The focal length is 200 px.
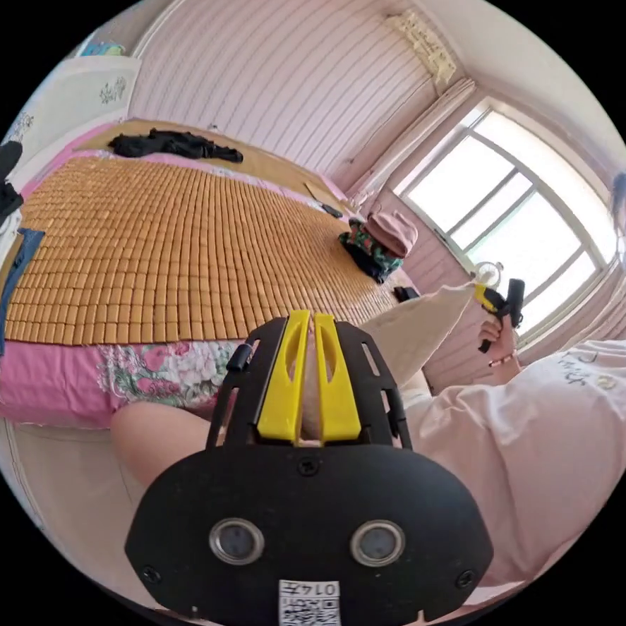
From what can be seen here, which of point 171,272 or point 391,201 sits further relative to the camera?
point 391,201

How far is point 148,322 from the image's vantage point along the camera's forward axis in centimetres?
30.2

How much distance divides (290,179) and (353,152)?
118.2 centimetres

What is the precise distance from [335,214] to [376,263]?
550mm

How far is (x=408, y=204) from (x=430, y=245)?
2.036 feet

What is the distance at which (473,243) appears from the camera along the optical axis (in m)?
1.549

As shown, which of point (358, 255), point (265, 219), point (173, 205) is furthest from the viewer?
point (358, 255)

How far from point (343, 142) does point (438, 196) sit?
123.1cm

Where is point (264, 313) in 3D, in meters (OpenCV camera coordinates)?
(-0.120, 0.000, 0.481)

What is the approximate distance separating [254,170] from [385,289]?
1.089 meters

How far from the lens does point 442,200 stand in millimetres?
1737

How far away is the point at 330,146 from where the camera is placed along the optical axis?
1.686 m

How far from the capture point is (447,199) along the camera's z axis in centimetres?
169.2

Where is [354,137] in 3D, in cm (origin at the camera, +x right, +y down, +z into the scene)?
(45.1, -192.5, 163.8)

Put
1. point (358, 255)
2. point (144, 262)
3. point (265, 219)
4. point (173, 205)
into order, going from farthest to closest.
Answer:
point (358, 255), point (265, 219), point (173, 205), point (144, 262)

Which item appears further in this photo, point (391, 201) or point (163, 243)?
point (391, 201)

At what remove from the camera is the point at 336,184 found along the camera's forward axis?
212.3 cm

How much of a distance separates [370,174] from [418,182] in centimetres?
59.6

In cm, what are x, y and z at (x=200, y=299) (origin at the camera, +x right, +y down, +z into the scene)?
(-24.9, -2.9, 39.8)

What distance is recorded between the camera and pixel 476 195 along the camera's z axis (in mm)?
1454

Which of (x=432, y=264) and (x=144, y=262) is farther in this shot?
(x=432, y=264)

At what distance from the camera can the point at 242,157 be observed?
1019mm

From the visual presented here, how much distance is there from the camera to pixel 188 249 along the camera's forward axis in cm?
44.4
